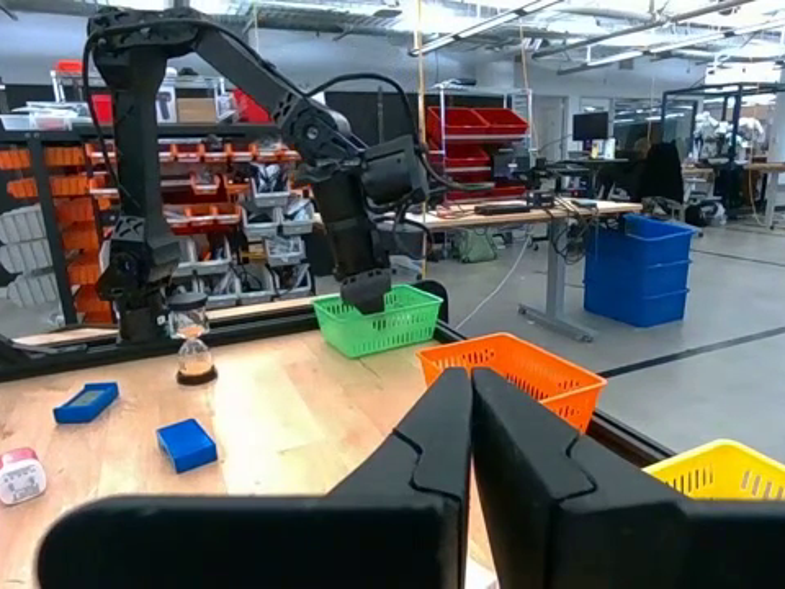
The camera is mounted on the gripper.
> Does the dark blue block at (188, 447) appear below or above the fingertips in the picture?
Below.
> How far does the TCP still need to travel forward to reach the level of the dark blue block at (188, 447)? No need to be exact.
28 cm.
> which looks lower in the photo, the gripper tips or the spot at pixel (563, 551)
The spot at pixel (563, 551).
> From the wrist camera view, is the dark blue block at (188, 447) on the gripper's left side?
yes
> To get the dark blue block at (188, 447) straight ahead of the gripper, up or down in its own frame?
Down.
